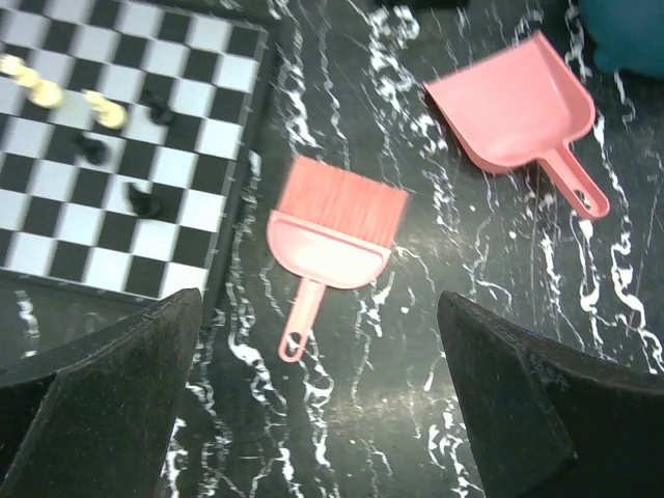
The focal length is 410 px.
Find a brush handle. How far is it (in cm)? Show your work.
Position in the image: (309, 291)
Edges: (287, 361), (314, 281)
Apparent size = √((314 − 287)² + (361 − 281)²) = 84 px
Actual size ≈ 7.9 cm
Distance = focal length × actual size ÷ apparent size = 410 × 7.9 ÷ 84 = 38.6 cm
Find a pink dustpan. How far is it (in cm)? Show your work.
Position in the image: (515, 108)
Edges: (483, 169), (591, 101)
Apparent size = √((591 − 483)² + (169 − 101)²) = 128 px
Actual size ≈ 13.0 cm
Distance = focal length × actual size ÷ apparent size = 410 × 13.0 ÷ 128 = 41.6 cm
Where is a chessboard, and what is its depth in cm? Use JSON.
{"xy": [73, 233], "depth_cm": 37.2}
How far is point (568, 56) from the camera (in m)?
0.445
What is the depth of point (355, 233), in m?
0.401
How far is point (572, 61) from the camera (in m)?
0.444
